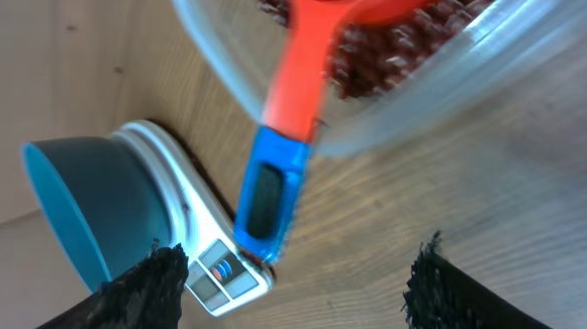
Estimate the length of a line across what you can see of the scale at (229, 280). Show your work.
Actual size ≈ 20.9 cm
Edge pixels: (119, 127), (245, 303)
Size in the image = √((245 − 119)² + (303 − 127)²) = 216 px
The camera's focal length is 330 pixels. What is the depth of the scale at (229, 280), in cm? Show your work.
Depth = focal length × actual size ÷ size in the image = 330 × 20.9 ÷ 216 = 31.9 cm
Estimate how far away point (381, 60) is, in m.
0.12
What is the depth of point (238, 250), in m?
0.28
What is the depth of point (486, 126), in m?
0.14
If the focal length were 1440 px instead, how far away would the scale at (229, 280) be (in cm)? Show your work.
Depth = focal length × actual size ÷ size in the image = 1440 × 20.9 ÷ 216 = 139.3 cm
